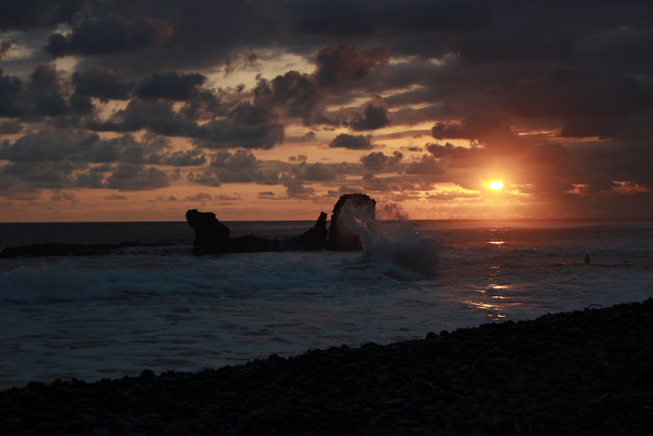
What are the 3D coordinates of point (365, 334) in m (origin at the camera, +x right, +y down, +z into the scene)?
(0.79, 2.37, 11.65)

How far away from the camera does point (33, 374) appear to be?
334 inches

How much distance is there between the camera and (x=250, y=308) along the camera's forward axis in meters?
16.0

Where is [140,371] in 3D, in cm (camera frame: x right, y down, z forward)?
(-281, 232, 866)

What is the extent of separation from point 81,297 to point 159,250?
31.5 meters

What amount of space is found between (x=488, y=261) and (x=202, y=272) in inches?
753

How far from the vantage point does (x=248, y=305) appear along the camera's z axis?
663 inches

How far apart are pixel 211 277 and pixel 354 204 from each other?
28441mm

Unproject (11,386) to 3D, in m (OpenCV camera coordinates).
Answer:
(-4.31, 2.30, 7.82)

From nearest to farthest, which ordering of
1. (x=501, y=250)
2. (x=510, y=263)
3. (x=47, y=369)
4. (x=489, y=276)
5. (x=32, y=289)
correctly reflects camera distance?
1. (x=47, y=369)
2. (x=32, y=289)
3. (x=489, y=276)
4. (x=510, y=263)
5. (x=501, y=250)

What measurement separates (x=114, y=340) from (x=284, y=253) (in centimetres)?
3389

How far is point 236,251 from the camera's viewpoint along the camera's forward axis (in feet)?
160

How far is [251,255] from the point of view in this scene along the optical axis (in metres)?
44.0

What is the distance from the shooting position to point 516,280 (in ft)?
76.6

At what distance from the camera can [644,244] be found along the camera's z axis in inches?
2164

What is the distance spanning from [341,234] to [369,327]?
3753cm

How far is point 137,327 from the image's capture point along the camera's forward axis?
12.9 m

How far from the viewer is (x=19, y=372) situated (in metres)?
8.64

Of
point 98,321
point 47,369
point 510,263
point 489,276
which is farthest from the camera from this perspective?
point 510,263

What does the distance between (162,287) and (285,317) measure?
808cm

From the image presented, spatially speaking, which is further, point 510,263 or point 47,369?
point 510,263

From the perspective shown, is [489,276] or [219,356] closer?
[219,356]

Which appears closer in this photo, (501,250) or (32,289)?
(32,289)
